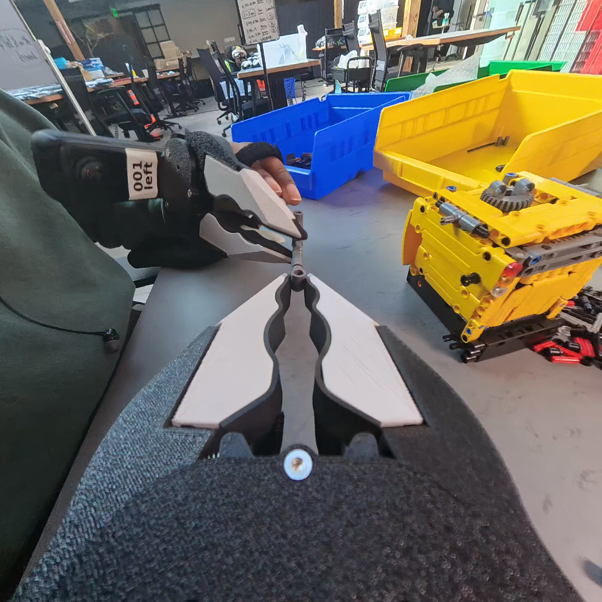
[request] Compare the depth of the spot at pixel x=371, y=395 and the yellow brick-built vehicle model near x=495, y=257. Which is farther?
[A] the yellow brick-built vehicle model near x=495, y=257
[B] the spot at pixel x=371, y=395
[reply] A
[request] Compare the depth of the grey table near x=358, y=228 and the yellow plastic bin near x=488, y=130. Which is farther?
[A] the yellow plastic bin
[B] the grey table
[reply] A
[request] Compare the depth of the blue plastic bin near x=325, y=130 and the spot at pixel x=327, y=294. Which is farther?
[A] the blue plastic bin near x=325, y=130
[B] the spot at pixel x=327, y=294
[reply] A
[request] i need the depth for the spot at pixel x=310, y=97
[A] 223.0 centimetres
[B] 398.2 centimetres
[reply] B
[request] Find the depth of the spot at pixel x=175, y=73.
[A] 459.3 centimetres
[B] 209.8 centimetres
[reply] A
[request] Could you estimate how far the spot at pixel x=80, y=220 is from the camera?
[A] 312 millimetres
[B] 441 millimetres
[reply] A
